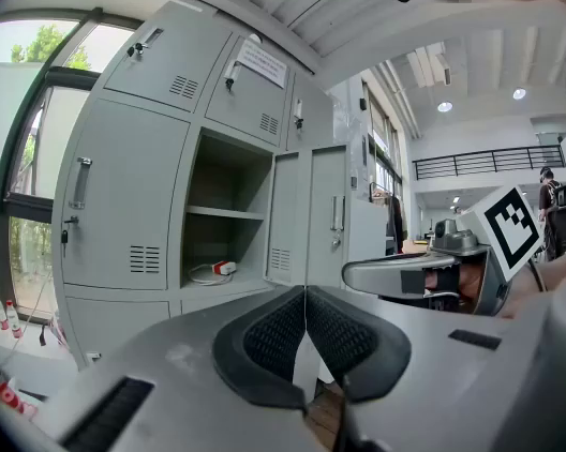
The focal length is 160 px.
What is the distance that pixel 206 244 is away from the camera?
0.779 m

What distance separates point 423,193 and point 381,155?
3280mm

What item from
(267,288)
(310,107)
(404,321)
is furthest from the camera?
(310,107)

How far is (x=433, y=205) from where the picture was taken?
473.0 cm

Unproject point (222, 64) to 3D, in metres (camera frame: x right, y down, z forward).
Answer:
(-0.213, -0.508, 0.362)

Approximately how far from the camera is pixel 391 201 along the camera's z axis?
80.34 inches

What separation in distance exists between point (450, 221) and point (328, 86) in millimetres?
1961

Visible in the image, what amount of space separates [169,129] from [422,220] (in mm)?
7317

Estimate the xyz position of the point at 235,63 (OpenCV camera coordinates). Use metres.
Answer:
(-0.180, -0.540, 0.385)

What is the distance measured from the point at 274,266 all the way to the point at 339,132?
33.20 inches

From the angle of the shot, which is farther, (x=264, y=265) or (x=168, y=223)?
(x=264, y=265)

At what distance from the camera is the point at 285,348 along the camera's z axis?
0.086m

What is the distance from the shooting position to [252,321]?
0.229 feet

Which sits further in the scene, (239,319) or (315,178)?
(315,178)

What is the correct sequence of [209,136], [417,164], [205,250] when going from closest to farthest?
[209,136] < [205,250] < [417,164]

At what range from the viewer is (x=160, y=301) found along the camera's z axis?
0.335m

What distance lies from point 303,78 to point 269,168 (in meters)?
0.508

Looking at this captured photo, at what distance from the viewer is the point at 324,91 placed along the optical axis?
2.216ft

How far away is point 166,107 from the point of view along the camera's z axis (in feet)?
0.991

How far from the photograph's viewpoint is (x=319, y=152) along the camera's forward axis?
1.437 ft

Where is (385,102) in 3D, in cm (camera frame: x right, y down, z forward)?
(305.8, -372.5, 347.0)

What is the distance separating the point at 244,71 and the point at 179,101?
0.269 meters

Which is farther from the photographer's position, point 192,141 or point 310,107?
point 310,107
